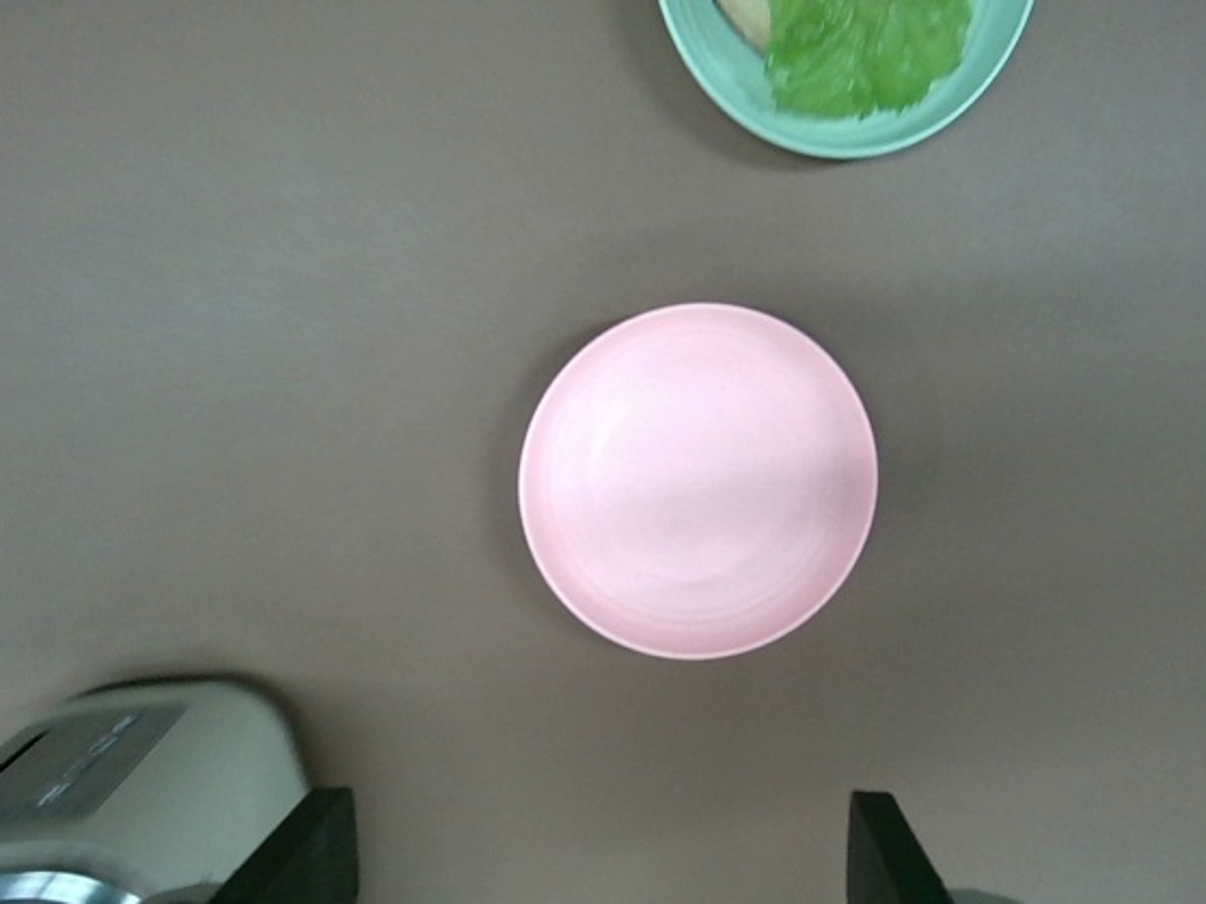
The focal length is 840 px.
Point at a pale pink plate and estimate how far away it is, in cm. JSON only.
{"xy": [697, 480], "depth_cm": 48.5}
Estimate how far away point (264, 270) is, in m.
0.433
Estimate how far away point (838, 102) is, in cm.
43.1
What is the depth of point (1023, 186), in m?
0.468
